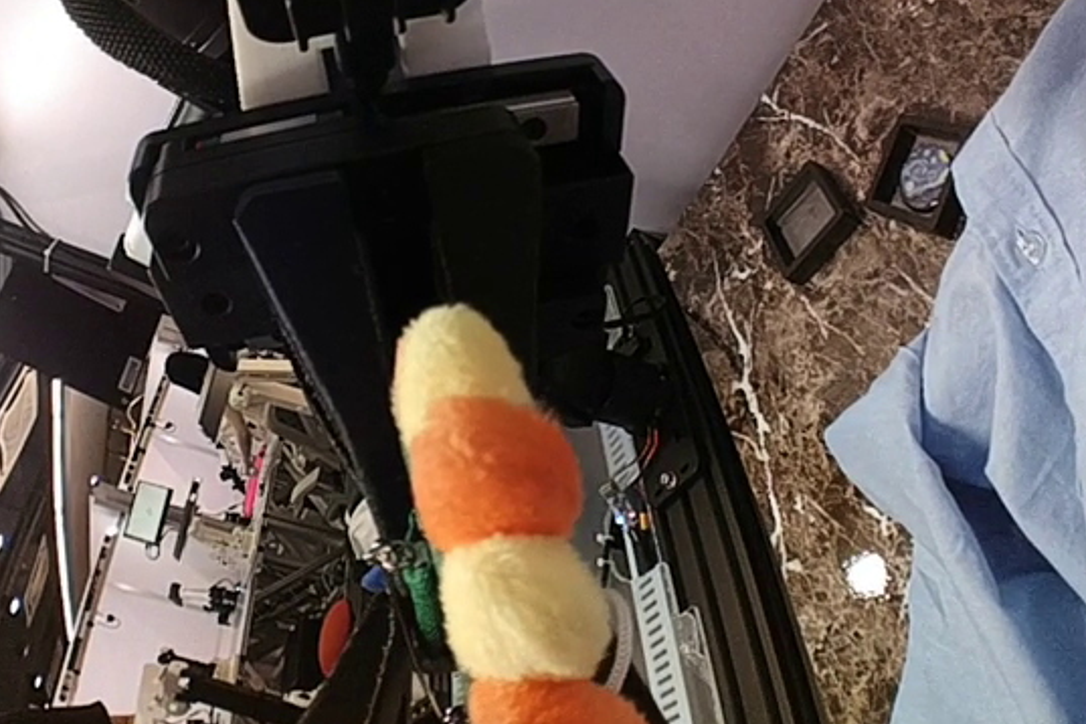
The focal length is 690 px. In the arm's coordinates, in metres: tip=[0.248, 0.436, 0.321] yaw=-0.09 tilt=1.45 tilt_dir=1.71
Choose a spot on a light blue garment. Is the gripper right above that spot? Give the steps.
Light blue garment: pixel (998, 437)
Where the gripper would land: (485, 617)
Offset right in the image ~ 0.020 m
Offset up in the image ~ 0.077 m
Image right, in the arm's axes = (cos(yaw), sin(yaw)) = (cos(-0.09), sin(-0.09)) = (0.996, -0.090)
Image up, in the arm's axes = (-sin(yaw), cos(yaw)) = (0.090, 0.996)
Move = offset right * image right + offset up * image up = 0.020 * (0.996, -0.090) + 0.077 * (0.090, 0.996) = (0.027, 0.075) m
Goal = tip + move = (0.248, 0.436) + (0.027, 0.075) = (0.275, 0.511) m
Distance to move = sqrt(0.027**2 + 0.075**2) = 0.080 m
Lined up (within 0.02 m)? 0.080 >= 0.02, so no
